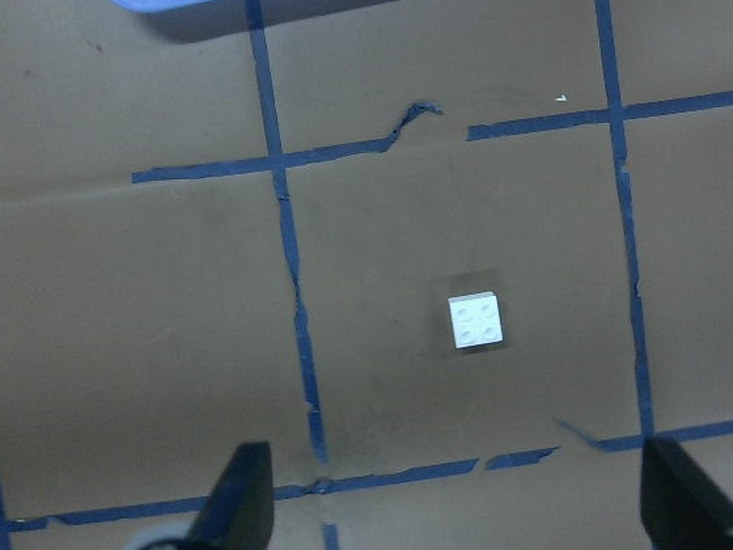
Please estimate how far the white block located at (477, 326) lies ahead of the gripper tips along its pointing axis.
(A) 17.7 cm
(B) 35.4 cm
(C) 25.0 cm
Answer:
C
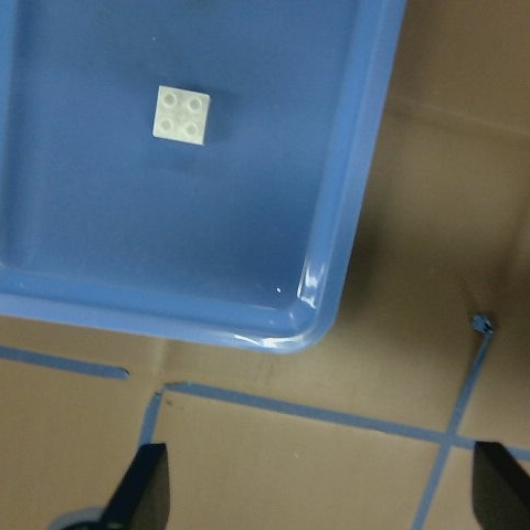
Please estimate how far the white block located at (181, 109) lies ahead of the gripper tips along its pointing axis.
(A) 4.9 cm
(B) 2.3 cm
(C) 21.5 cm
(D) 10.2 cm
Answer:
C
